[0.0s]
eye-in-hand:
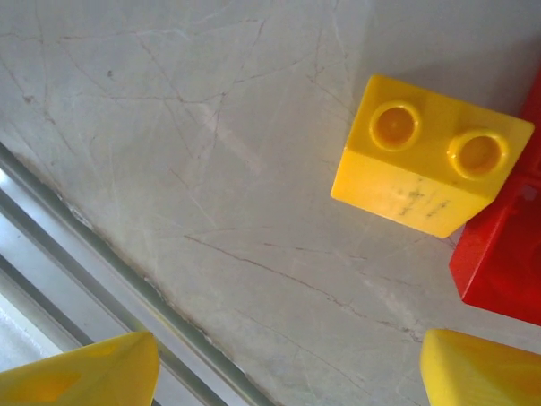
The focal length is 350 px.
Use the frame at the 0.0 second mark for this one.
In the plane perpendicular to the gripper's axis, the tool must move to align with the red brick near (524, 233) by 0.051 metres right and 0.036 metres up.
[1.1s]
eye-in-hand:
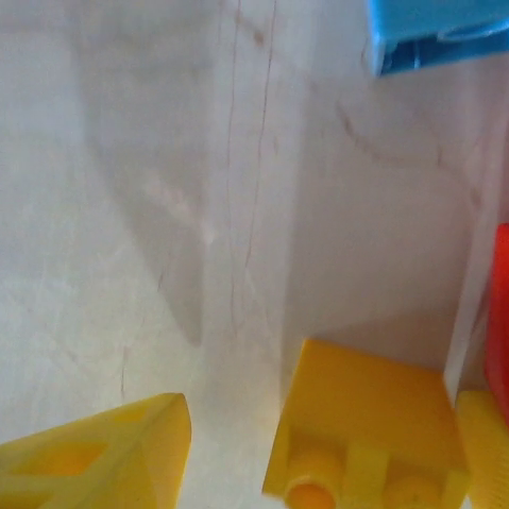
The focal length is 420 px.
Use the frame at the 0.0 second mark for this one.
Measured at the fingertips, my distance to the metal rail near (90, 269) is 0.094 metres.
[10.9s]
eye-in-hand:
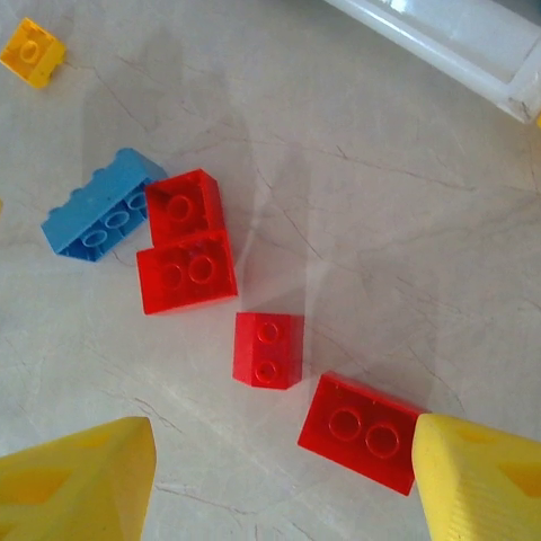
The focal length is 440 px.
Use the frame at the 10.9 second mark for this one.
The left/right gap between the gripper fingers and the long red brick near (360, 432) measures 0.033 metres right.
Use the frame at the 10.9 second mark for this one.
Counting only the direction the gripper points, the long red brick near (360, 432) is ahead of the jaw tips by 0.065 metres.
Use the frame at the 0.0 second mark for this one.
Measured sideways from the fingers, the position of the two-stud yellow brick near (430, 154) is 0.027 metres right.
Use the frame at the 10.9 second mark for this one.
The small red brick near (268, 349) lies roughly 0.094 metres from the fingertips.
